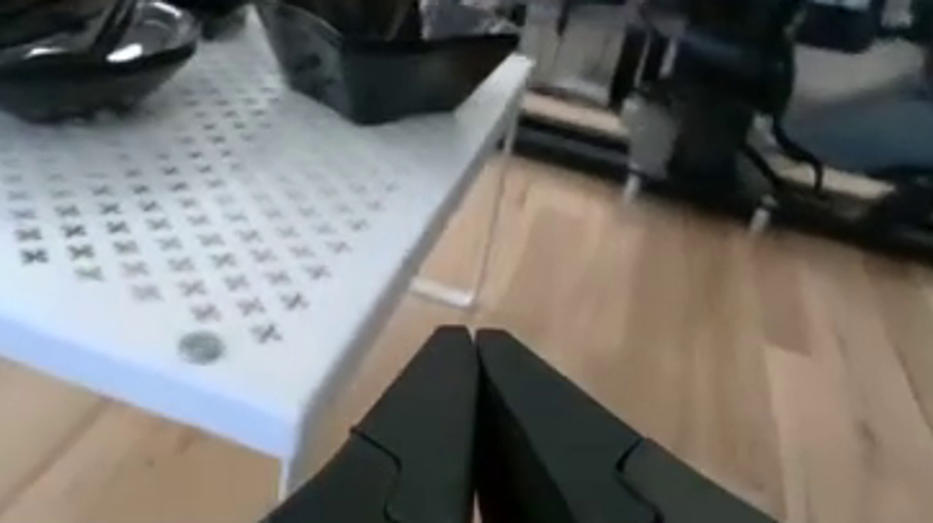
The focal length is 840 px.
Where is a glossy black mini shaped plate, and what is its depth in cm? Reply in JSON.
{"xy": [387, 55], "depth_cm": 30.5}
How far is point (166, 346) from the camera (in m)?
0.18
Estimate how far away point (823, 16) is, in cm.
50.2
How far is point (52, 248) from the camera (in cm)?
21.3
